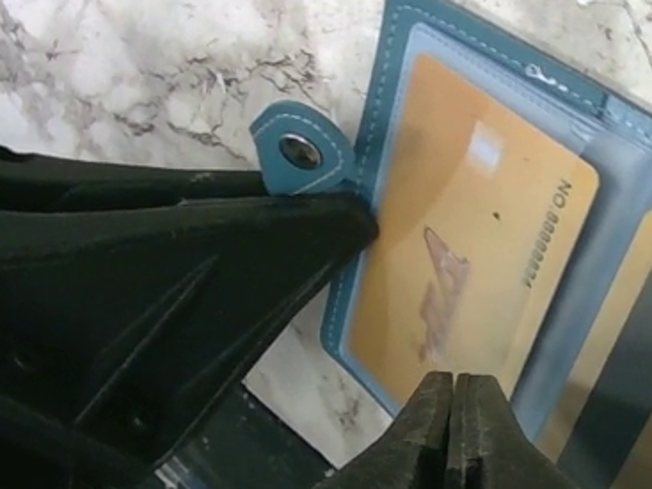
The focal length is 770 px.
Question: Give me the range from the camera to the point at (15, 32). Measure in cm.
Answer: 37 cm

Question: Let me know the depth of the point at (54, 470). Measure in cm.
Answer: 19 cm

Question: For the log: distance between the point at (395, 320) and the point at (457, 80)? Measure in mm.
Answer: 63 mm

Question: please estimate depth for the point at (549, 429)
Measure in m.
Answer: 0.16 m

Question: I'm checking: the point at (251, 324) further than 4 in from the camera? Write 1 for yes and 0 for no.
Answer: 1

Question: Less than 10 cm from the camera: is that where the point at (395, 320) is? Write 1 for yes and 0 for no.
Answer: 0

